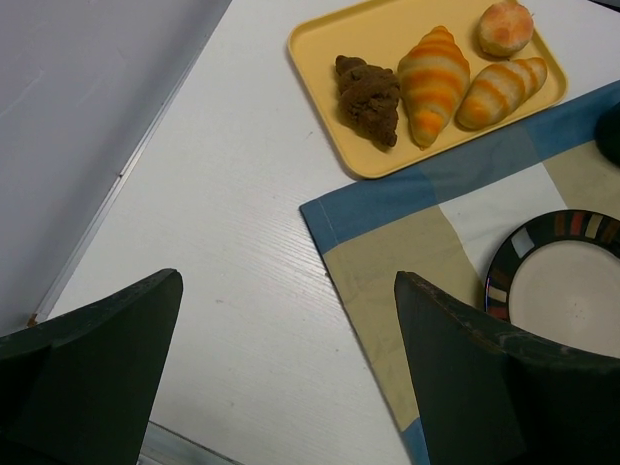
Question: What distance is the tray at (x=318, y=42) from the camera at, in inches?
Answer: 19.6 inches

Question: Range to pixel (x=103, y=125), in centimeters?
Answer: 42.3 centimeters

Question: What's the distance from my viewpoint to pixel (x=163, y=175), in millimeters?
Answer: 450 millimeters

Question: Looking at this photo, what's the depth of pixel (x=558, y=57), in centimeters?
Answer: 51.7 centimeters

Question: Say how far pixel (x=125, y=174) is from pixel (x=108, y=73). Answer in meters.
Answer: 0.114 meters

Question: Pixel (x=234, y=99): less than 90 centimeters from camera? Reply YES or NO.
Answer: YES

